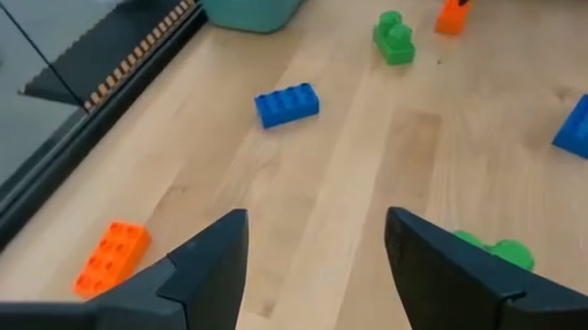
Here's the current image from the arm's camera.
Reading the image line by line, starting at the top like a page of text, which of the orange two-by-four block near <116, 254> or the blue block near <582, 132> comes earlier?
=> the blue block
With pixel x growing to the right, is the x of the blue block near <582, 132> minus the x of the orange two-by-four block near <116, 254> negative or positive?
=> positive
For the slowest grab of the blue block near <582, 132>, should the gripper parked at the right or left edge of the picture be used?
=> left
